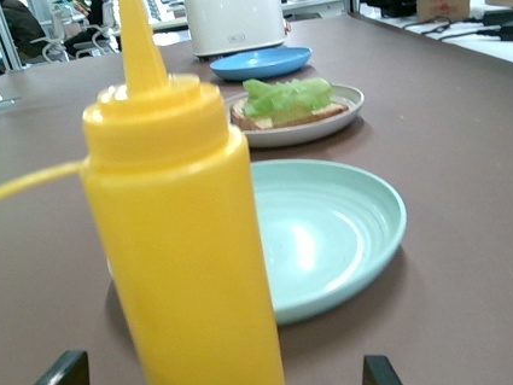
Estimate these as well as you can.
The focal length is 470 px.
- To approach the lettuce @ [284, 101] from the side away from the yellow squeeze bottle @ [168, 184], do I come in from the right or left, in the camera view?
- Right.
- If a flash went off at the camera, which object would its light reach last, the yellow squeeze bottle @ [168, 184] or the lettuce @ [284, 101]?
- The lettuce.
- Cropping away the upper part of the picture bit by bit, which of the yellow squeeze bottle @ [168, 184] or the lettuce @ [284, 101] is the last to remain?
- The yellow squeeze bottle.
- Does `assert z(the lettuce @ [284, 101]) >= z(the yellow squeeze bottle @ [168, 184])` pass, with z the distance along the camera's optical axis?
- Yes.
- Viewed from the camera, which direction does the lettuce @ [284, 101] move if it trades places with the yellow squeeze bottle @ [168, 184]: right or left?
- Left.
